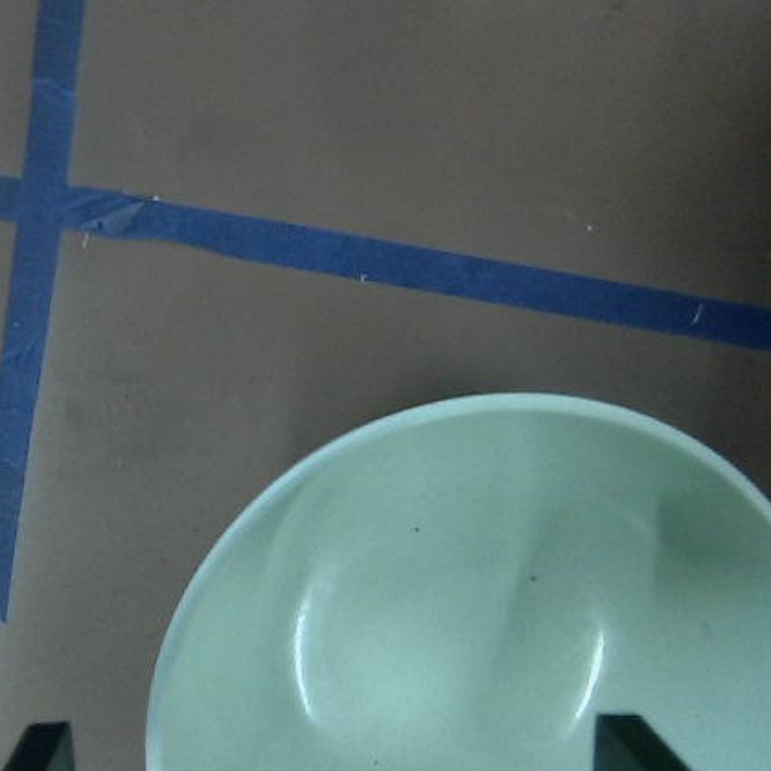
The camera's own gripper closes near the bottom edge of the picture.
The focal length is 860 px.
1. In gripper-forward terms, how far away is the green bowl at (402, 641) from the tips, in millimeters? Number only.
56
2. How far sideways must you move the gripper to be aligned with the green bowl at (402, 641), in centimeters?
right 2.3
